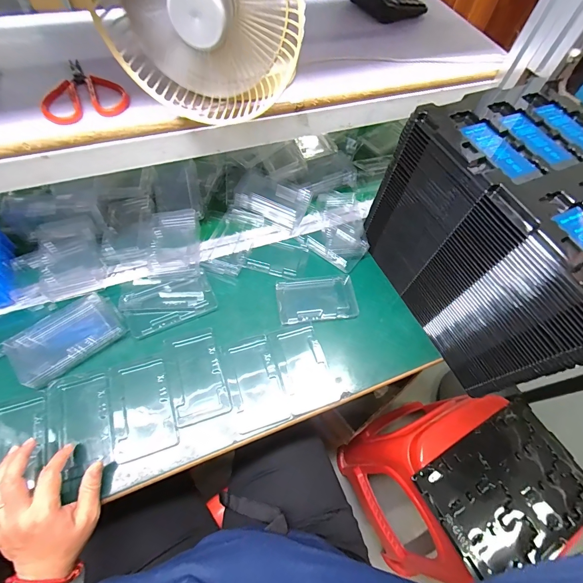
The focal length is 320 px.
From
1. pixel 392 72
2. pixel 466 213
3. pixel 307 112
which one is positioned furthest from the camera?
pixel 392 72

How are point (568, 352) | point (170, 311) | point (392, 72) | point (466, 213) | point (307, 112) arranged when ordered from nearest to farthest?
point (568, 352), point (466, 213), point (307, 112), point (170, 311), point (392, 72)

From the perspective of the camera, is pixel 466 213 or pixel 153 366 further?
pixel 153 366

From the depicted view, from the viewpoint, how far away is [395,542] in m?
0.863

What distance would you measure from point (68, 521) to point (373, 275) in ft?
1.724

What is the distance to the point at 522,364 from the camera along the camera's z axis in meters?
0.379

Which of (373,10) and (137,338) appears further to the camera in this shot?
(373,10)

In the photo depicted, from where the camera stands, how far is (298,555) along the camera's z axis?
0.863 ft

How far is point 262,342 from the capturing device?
489 mm

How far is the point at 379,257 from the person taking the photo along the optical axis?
58.4 centimetres

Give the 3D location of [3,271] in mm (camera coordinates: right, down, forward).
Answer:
(-422, -29, 467)

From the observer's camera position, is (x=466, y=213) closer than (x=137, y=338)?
Yes

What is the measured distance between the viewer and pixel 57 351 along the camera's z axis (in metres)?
0.442

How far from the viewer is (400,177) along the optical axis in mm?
459

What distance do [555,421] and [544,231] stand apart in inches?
61.37

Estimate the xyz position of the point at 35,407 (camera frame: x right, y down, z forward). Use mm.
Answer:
(-334, 152, 416)

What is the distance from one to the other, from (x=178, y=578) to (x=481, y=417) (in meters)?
0.708

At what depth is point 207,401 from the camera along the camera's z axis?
442mm

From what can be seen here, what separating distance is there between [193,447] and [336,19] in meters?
0.711

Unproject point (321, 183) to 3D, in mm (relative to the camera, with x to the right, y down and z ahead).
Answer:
(58, -209, 617)

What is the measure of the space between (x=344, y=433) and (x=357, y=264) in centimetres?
47.3

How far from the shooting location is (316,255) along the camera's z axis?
22.78 inches

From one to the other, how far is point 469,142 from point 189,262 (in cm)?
43.0
